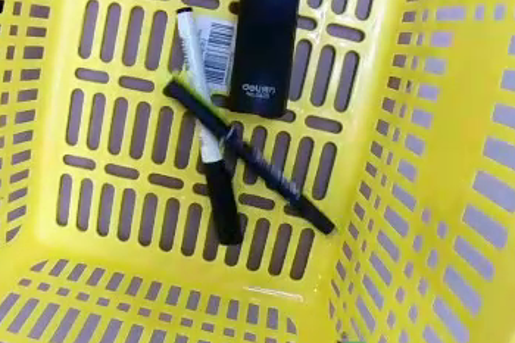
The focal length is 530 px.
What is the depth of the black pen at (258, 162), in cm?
30.1
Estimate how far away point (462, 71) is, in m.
0.19
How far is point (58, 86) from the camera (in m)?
0.30
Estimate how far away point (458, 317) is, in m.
0.17
